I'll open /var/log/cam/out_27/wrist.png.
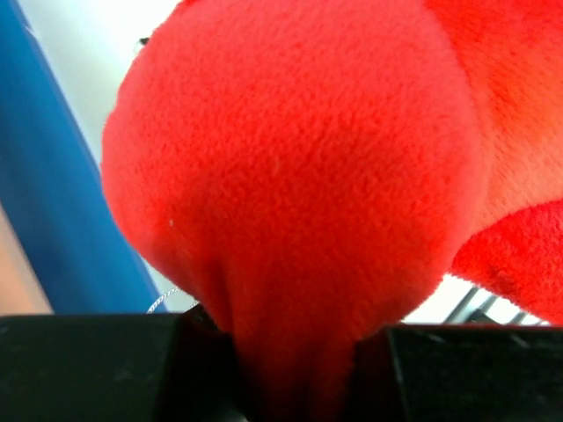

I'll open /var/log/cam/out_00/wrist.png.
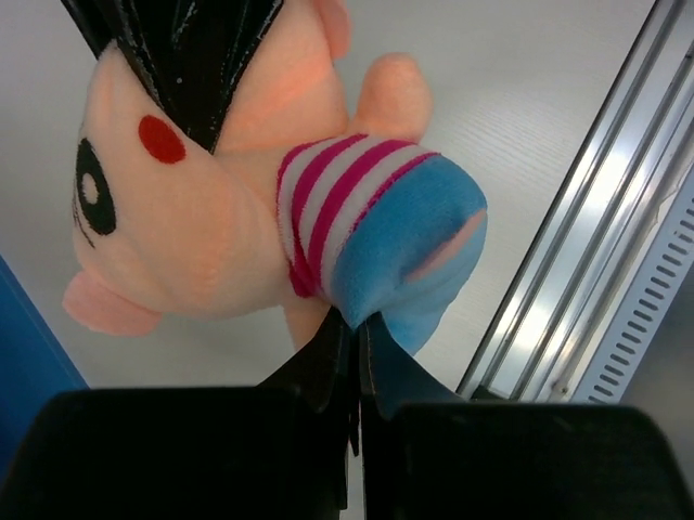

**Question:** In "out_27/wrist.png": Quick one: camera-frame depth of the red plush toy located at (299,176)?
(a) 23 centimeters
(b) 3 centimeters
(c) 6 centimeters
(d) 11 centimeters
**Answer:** c

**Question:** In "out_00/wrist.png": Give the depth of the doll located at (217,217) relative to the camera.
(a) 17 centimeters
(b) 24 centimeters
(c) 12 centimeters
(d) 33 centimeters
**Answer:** c

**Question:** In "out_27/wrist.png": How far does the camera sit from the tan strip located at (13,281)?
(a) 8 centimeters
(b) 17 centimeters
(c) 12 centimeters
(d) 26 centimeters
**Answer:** d

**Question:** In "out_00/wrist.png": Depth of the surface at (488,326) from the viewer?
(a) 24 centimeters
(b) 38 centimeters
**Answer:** b

